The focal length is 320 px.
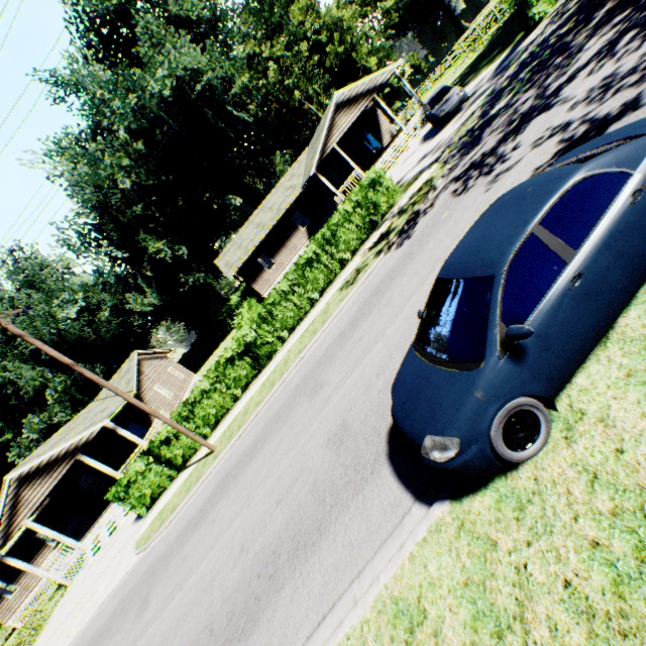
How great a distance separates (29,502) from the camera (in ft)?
62.1

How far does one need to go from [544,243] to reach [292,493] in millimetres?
6494

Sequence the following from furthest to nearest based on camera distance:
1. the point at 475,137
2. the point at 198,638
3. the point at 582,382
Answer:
the point at 475,137 → the point at 198,638 → the point at 582,382

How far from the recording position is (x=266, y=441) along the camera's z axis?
9945 mm

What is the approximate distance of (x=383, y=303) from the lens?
31.8 feet

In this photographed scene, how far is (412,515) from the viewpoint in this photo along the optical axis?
14.3 feet

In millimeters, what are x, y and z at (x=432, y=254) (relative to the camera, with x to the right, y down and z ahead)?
(3091, -1923, 9117)

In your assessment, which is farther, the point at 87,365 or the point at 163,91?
the point at 87,365

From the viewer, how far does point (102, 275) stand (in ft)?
197

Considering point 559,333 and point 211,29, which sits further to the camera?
point 211,29

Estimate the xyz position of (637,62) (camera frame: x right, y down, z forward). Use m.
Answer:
(6.89, -5.72, 7.08)

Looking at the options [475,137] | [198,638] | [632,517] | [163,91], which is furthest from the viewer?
[163,91]

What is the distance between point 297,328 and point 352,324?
5694 millimetres

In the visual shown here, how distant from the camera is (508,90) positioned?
44.3 ft

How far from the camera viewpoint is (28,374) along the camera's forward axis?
4994cm

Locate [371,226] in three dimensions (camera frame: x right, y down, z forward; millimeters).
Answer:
(2681, -5279, 17688)

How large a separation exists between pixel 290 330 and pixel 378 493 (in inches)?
460

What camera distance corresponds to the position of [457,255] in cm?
439

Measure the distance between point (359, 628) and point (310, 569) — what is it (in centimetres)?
155

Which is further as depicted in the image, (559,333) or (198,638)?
(198,638)

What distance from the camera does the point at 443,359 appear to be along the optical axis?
4.02 m

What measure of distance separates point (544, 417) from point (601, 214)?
2216mm

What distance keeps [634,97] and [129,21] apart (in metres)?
55.8
